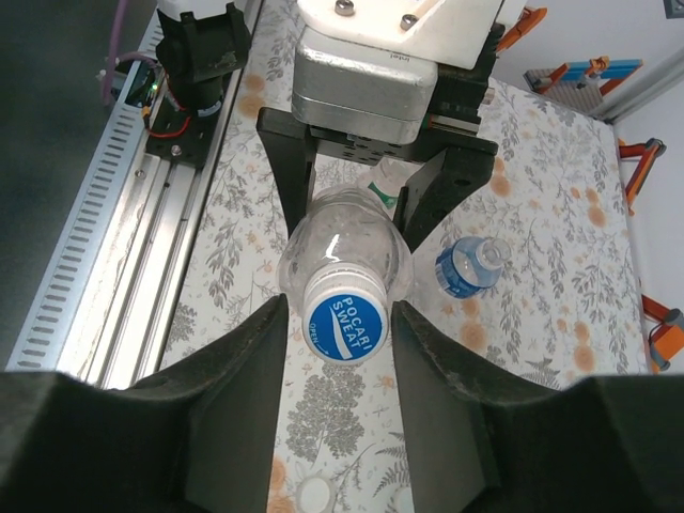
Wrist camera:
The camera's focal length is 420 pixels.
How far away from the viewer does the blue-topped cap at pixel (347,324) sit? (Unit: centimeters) 14.1 centimeters
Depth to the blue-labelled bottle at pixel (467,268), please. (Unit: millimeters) 460 millimeters
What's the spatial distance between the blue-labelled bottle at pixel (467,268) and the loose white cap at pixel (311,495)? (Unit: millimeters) 295 millimeters
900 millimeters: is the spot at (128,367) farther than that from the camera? no
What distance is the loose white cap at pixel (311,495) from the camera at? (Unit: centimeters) 44.3 centimeters
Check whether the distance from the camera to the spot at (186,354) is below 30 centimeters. no
